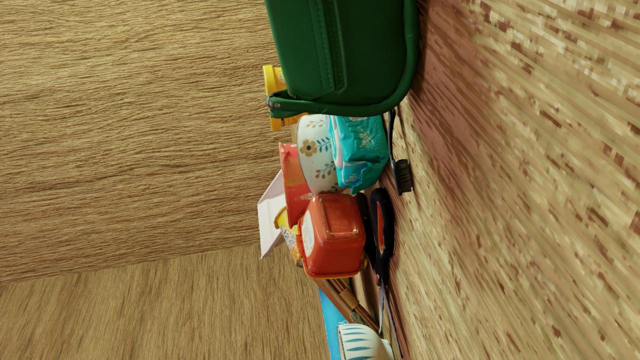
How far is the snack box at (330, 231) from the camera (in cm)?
57.2
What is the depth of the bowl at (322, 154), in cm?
59.6
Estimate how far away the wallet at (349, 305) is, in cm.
71.5
